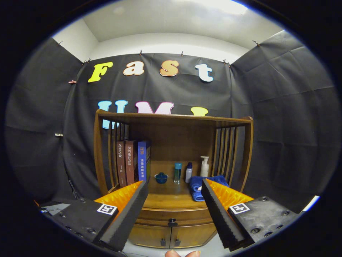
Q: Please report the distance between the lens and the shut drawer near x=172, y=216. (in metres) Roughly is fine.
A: 0.31 metres
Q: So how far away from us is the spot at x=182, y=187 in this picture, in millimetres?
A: 540 millimetres
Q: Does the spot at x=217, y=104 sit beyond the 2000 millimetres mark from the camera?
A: No
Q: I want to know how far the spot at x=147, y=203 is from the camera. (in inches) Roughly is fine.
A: 14 inches
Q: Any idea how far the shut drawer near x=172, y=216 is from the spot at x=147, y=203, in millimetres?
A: 113 millimetres
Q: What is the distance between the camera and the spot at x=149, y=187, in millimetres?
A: 519 millimetres
